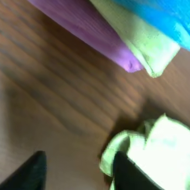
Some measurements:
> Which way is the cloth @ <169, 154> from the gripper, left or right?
right
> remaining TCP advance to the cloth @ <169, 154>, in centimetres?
7.3 cm
